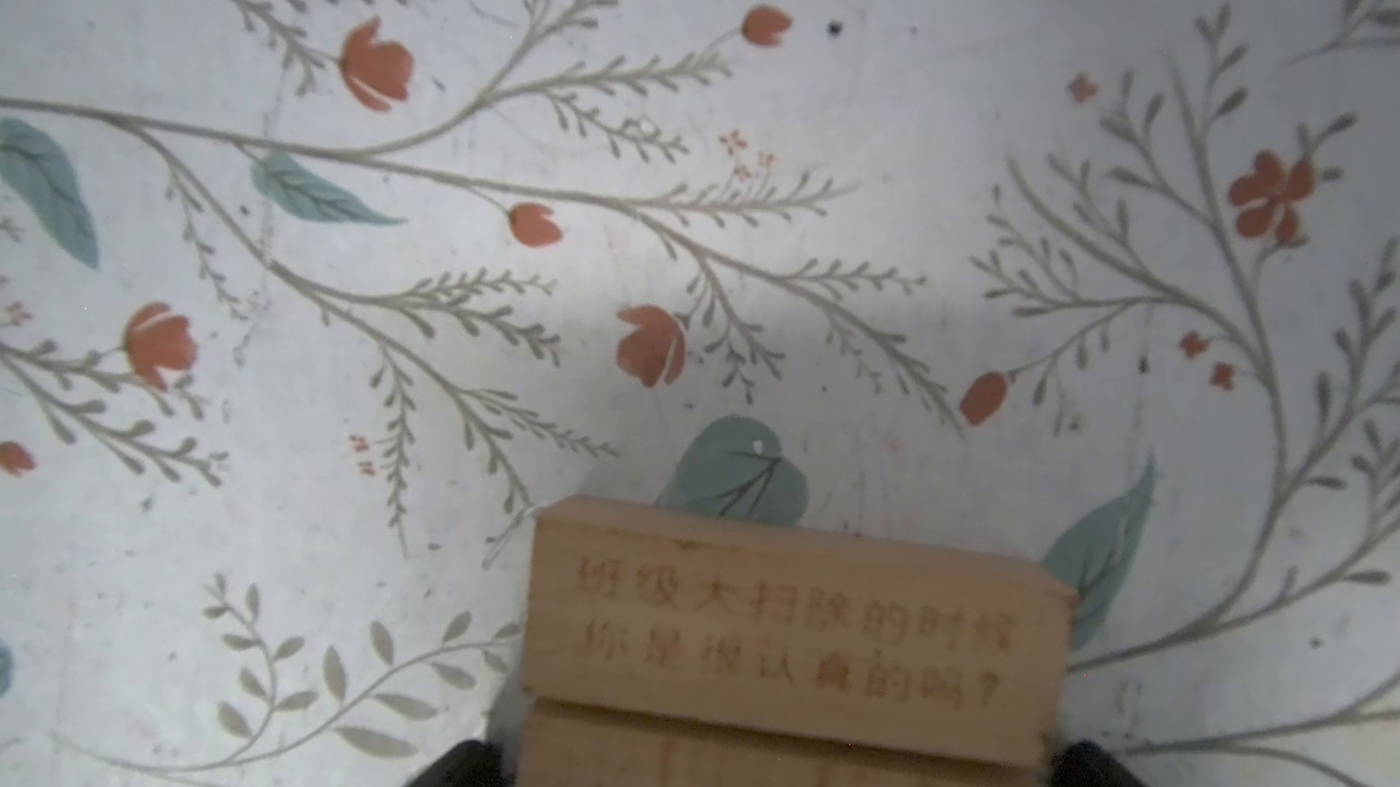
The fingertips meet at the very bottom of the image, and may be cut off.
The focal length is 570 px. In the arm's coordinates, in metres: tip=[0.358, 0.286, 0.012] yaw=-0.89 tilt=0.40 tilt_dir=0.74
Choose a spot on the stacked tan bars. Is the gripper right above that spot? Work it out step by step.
Stacked tan bars: pixel (787, 655)
Going straight down, the gripper lands at: (773, 773)
Offset right in the image: about 0.003 m
Offset up in the image: about 0.025 m
Image right, in the arm's axes = (cos(yaw), sin(yaw)) = (cos(-0.89), sin(-0.89)) = (0.629, -0.777)
Image up, in the arm's axes = (-sin(yaw), cos(yaw)) = (0.777, 0.629)
Move = offset right * image right + offset up * image up = 0.003 * (0.629, -0.777) + 0.025 * (0.777, 0.629) = (0.021, 0.013) m
Goal = tip + move = (0.358, 0.286) + (0.021, 0.013) = (0.379, 0.299) m
Length of the move = sqrt(0.021^2 + 0.013^2) = 0.025 m
Lined up (within 0.02 m)? 0.025 >= 0.02, so no
